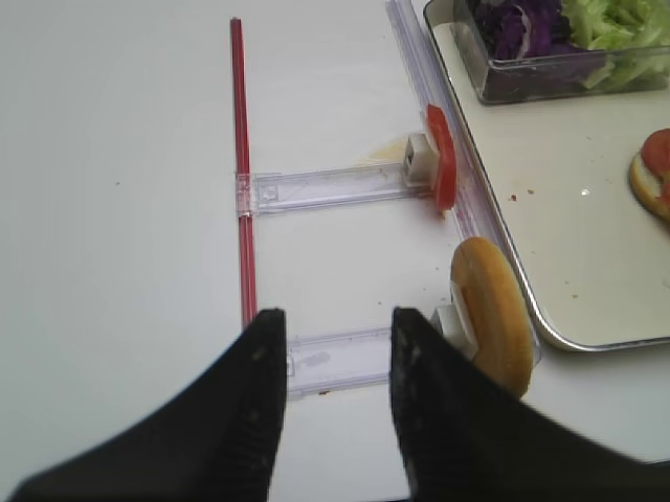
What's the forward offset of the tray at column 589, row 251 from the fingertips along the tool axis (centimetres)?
22.2
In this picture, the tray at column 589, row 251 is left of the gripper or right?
right
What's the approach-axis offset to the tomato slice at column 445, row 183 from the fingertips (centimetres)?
23.4
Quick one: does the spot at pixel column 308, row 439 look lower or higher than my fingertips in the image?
lower
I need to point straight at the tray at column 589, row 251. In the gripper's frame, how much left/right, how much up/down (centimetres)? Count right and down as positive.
[17.7, 7.6]
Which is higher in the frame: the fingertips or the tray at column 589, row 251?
the tray at column 589, row 251
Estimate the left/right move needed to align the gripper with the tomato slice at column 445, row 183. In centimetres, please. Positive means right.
7.6
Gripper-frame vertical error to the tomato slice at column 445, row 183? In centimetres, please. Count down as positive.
3.0
